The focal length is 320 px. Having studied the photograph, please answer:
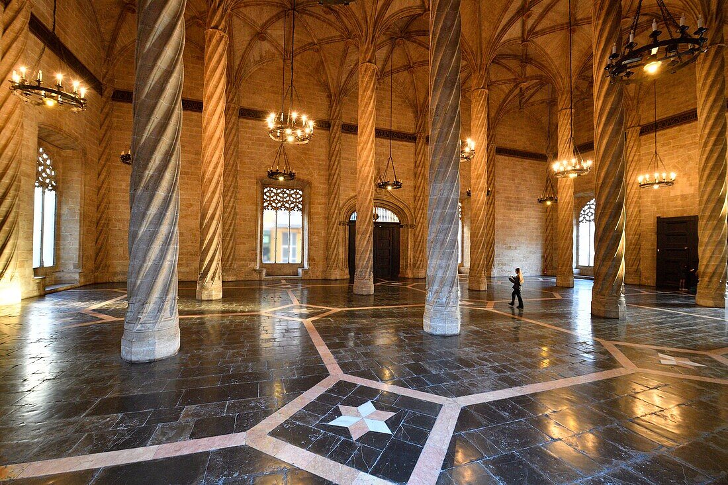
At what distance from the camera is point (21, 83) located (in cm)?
727

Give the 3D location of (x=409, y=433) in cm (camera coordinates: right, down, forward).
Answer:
(40, 170, 282)

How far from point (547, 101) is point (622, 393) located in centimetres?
2163

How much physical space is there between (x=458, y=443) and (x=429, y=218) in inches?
176

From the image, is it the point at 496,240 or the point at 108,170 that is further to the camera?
the point at 496,240

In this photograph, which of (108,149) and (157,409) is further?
(108,149)

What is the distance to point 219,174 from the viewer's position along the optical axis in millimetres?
9375

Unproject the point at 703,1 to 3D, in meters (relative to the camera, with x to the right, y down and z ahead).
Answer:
(10.21, -7.23, 9.49)

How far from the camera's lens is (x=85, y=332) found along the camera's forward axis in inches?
223

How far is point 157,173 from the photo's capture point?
181 inches

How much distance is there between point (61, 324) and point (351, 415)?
6538mm

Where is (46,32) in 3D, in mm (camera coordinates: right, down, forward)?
(-9459, -6253, 9422)

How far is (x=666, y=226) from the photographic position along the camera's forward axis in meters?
15.1

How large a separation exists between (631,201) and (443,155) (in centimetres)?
1515

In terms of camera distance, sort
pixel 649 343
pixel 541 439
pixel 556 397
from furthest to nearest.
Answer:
pixel 649 343 > pixel 556 397 > pixel 541 439

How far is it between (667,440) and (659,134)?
1906 cm

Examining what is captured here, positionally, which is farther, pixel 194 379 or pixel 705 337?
pixel 705 337

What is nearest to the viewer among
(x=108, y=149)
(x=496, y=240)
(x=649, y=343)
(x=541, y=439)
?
(x=541, y=439)

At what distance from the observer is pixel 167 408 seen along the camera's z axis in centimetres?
315

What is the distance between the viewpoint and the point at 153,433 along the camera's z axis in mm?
2721

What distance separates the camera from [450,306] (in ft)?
20.4

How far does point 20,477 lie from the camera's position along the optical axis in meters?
2.20

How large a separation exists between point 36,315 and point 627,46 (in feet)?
42.2
